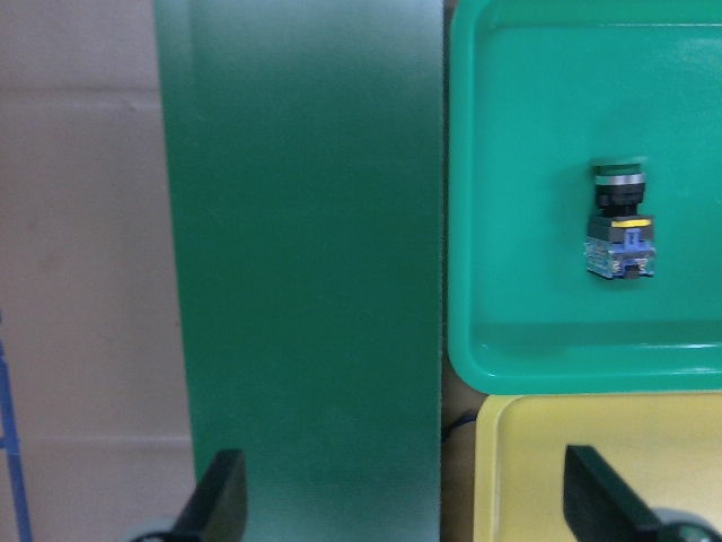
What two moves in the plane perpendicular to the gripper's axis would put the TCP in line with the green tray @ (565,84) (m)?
It's 0.121 m to the right and 0.164 m up.
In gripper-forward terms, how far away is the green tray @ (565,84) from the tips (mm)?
Close to 198 mm.
